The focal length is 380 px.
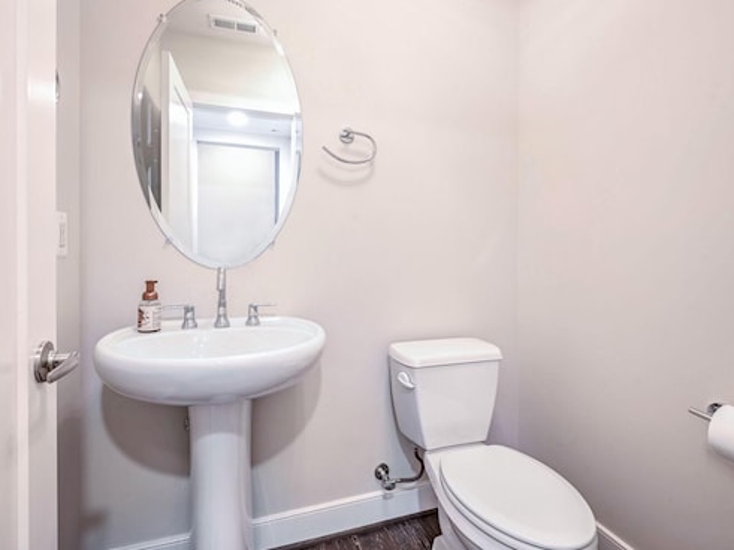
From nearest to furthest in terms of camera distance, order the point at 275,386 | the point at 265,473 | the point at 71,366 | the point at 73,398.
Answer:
the point at 71,366, the point at 275,386, the point at 73,398, the point at 265,473

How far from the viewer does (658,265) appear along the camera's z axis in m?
1.15

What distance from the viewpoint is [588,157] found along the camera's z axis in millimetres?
1358

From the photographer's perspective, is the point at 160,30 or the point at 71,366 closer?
the point at 71,366

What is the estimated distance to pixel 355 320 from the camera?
1.47 m

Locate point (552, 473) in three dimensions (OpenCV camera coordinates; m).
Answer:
(0.55, 0.59, 1.17)

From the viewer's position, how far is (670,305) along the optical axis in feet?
3.70

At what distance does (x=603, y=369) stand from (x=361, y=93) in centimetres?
133

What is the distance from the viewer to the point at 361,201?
1453mm

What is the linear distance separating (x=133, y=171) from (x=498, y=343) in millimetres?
1559

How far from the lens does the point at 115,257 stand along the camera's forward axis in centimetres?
119

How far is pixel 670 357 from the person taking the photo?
1135 mm

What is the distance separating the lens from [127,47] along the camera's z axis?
117cm

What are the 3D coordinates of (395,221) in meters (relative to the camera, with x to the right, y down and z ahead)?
(0.11, -0.22, 1.51)

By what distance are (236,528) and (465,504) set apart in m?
0.64

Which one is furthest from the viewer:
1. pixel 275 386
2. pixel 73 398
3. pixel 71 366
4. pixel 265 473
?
pixel 265 473

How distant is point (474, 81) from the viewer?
160 cm

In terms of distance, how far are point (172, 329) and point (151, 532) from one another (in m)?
0.69

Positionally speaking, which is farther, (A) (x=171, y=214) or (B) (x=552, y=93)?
(B) (x=552, y=93)

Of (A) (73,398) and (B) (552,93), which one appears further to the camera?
(B) (552,93)

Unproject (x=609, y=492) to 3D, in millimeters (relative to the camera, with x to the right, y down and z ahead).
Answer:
(825, 738, 1333)

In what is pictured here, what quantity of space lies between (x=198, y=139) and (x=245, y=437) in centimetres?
98

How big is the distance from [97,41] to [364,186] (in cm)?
96
